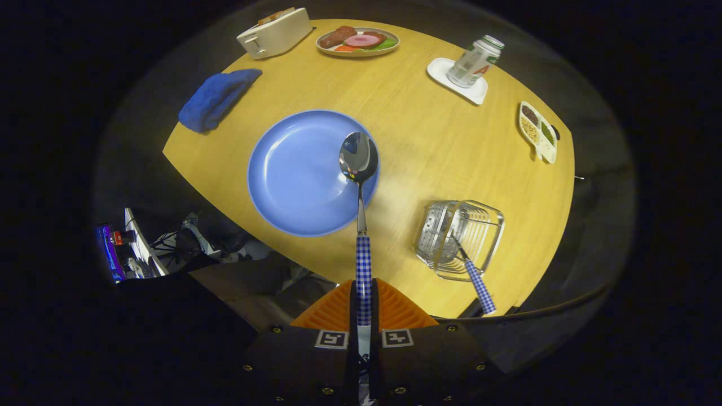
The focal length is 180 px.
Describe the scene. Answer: A gripper with orange fingers holds a spoon with a checkered handle over a light wooden table. On the table are a blue plate, a wire basket with another checkered handle sticking out, a blue cloth and a can on a white dish. Along the far side are a white toaster-like appliance and a plate of food.
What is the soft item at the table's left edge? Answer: It is a crumpled blue cloth.
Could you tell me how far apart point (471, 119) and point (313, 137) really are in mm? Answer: That's roughly 281 millimeters.
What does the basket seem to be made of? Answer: Metal wire
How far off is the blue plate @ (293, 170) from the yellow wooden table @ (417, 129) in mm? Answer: About 210 millimeters, straight-line.
